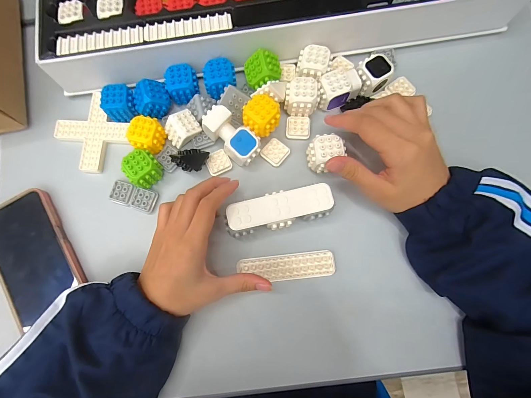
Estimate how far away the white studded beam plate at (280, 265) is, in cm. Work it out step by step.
Edge pixels: (237, 271), (334, 260)
Actual size ≈ 10.8 cm
Apparent size = √((334 − 237)² + (271 − 260)²) = 98 px
Focal length ≈ 260 px
Distance from the camera = focal length × actual size / apparent size = 260 × 10.8 / 98 = 28.7 cm
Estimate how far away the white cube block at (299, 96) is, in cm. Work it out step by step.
Edge pixels: (301, 76), (301, 116)
Actual size ≈ 4.6 cm
Apparent size = 116 − 76 = 40 px
Distance from the camera = focal length × actual size / apparent size = 260 × 4.6 / 40 = 29.9 cm
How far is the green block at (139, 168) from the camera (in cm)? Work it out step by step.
Edge pixels: (128, 153), (154, 184)
Actual size ≈ 4.6 cm
Apparent size = √((154 − 128)² + (184 − 153)²) = 40 px
Distance from the camera = focal length × actual size / apparent size = 260 × 4.6 / 40 = 29.9 cm
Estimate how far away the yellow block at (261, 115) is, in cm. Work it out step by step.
Edge pixels: (261, 93), (261, 138)
Actual size ≈ 5.0 cm
Apparent size = 138 − 93 = 45 px
Distance from the camera = focal length × actual size / apparent size = 260 × 5.0 / 45 = 28.9 cm
